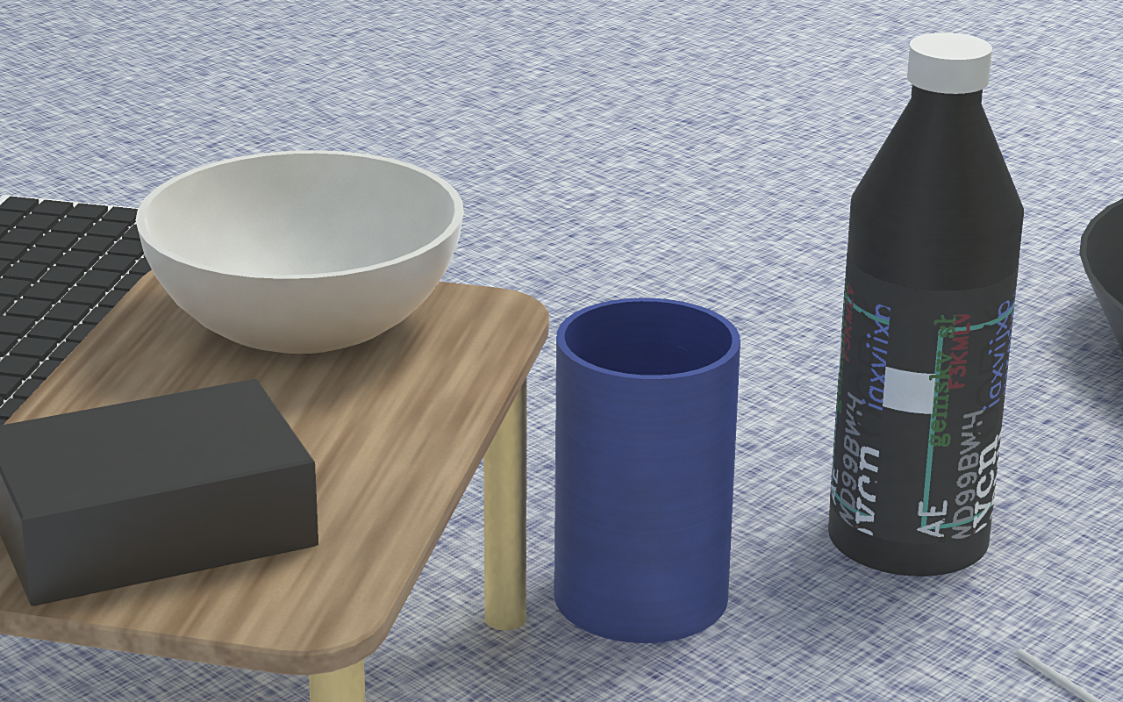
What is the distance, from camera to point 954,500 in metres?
0.91

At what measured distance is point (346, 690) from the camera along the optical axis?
2.201ft

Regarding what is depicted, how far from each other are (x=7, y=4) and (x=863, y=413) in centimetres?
84.5

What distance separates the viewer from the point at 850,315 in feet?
2.95

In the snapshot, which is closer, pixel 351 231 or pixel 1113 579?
pixel 351 231

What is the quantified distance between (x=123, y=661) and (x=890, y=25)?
0.83 metres

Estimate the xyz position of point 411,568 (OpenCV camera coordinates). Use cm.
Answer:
(-4.4, 6.4, 68.8)

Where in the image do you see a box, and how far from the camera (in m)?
[153, 490], 0.667 m

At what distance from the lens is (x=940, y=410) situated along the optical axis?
892mm

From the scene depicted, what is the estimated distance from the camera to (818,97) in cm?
140.8

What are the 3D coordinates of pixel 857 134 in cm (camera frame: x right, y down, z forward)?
(17.1, -12.5, 135.4)

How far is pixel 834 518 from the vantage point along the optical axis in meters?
0.94

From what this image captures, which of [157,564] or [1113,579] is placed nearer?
[157,564]

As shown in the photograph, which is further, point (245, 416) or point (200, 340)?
point (200, 340)

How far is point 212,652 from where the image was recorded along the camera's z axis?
652 millimetres

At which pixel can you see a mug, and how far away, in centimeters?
(644, 468), 84.8 centimeters

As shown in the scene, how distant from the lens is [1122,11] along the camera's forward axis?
1559mm

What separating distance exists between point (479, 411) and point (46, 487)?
0.16 m

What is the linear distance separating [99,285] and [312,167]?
11.45 inches
